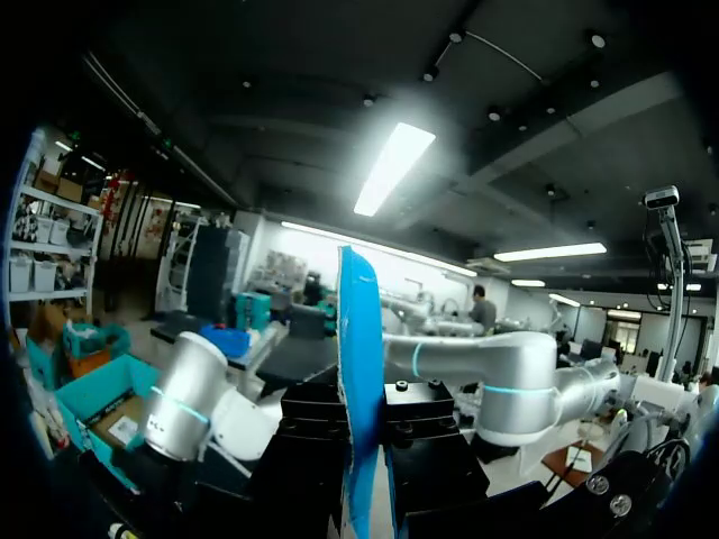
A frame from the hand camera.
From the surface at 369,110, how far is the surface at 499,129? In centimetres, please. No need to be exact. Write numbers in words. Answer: One hundred thirty-eight centimetres.
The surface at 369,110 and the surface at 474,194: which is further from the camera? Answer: The surface at 474,194.
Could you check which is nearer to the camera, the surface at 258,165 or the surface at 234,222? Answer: The surface at 258,165.
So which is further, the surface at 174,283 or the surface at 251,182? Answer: The surface at 251,182.
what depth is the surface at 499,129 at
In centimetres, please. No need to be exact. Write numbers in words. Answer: One hundred seventy-three centimetres.
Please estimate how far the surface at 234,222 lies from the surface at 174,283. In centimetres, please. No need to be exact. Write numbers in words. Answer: Two hundred five centimetres.
